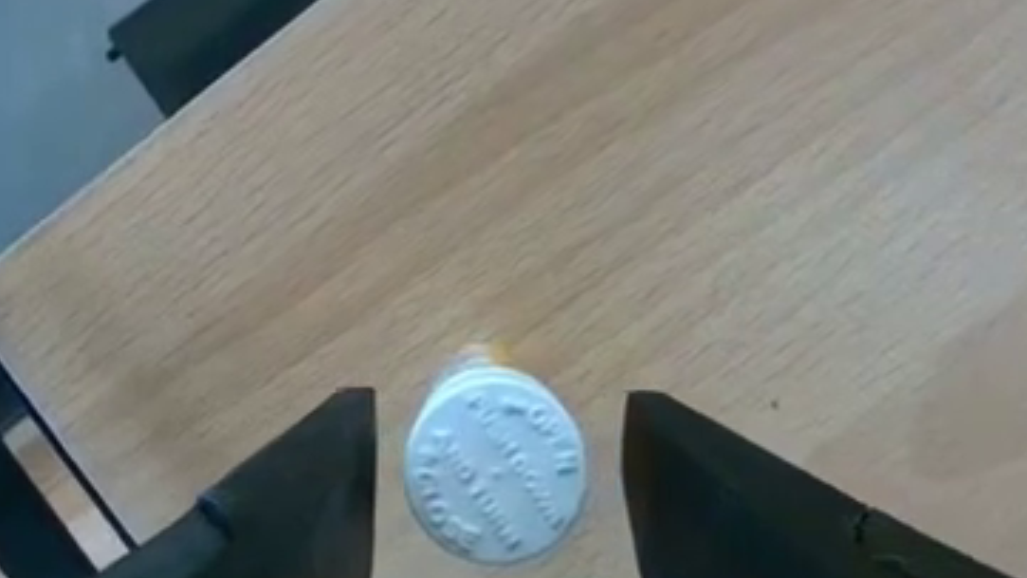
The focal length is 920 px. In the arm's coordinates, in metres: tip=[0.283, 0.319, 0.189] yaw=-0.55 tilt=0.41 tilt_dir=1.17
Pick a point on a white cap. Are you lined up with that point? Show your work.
White cap: at (493, 462)
Going straight down, the gripper lands at: (518, 436)
Error right in the picture ≈ -0.003 m
Error up in the picture ≈ -0.001 m
Picture right, in the arm's axes = (cos(yaw), sin(yaw)) = (cos(-0.55), sin(-0.55)) = (0.853, -0.523)
Picture up, in the arm's axes = (-sin(yaw), cos(yaw)) = (0.523, 0.853)
Move = error right · picture right + error up · picture up = -0.003 · (0.853, -0.523) + (-0.001) · (0.523, 0.853) = (-0.003, 0.001) m
New position = tip + move = (0.283, 0.319) + (-0.003, 0.001) = (0.280, 0.320) m
Distance to move = √((-0.003)² + 0.001²) = 0.003 m
Lined up (within 0.02 m)? 0.003 < 0.02, so yes
